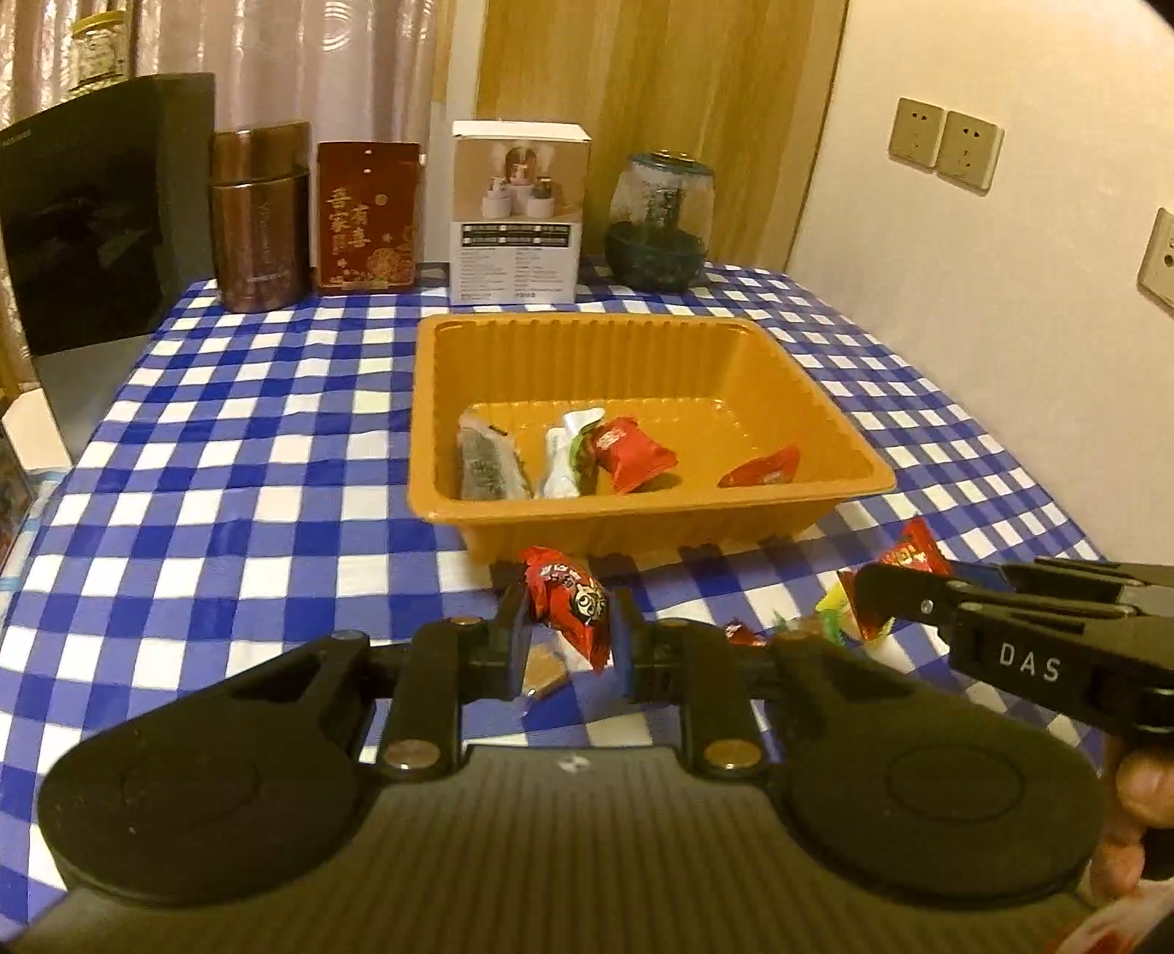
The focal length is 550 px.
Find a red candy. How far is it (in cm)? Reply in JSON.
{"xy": [629, 455], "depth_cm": 34.4}
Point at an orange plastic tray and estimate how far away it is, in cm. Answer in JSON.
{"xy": [711, 389], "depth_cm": 45.0}
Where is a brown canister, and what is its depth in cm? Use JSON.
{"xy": [258, 197], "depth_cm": 42.3}
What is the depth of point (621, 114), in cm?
58.5
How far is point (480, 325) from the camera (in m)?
0.39
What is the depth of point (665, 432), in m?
0.41
